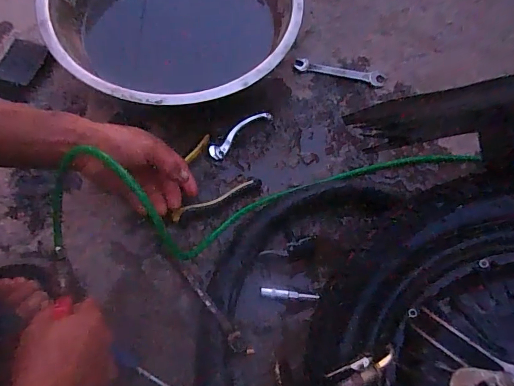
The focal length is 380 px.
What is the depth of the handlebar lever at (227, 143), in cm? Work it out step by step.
Opposite edges: (211, 157), (267, 112)
Actual size across the view ≈ 11.1 cm
Apparent size = √((267 - 211)² + (157 - 112)²) = 72 px
Depth = focal length × actual size / apparent size = 380 × 11.1 / 72 = 58.6 cm
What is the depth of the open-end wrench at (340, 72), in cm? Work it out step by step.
Opposite edges: (294, 62), (384, 81)
Actual size across the view ≈ 15.5 cm
Apparent size = √((384 - 294)² + (81 - 62)²) = 92 px
Depth = focal length × actual size / apparent size = 380 × 15.5 / 92 = 64.0 cm
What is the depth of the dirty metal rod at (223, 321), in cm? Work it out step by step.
Opposite edges: (173, 259), (247, 354)
Actual size across the view ≈ 15.5 cm
Apparent size = √((247 - 173)² + (354 - 259)²) = 120 px
Depth = focal length × actual size / apparent size = 380 × 15.5 / 120 = 49.1 cm
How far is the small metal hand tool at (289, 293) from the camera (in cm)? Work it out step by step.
Opposite edges: (260, 292), (320, 297)
Actual size across the view ≈ 7.9 cm
Apparent size = √((320 - 260)² + (297 - 292)²) = 60 px
Depth = focal length × actual size / apparent size = 380 × 7.9 / 60 = 50.0 cm
